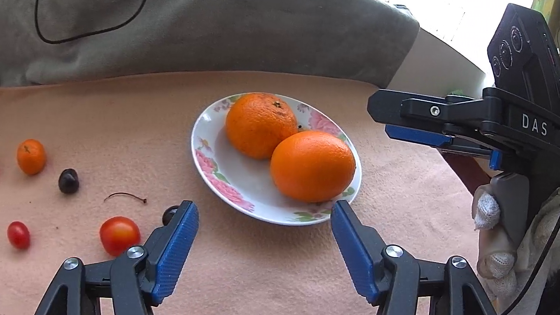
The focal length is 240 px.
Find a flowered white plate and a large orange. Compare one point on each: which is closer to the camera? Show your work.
Flowered white plate: at (240, 179), depth ≈ 22.5 cm
Large orange: at (311, 166), depth ≈ 18.8 cm
Comparison: 18.8 < 22.5
Closer to the camera: large orange
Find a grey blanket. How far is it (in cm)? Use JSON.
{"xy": [221, 10], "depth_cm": 26.2}
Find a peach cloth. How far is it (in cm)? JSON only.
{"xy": [264, 307], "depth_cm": 14.8}
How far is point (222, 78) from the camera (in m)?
0.338
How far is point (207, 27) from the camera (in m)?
0.272
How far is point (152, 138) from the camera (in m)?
0.240
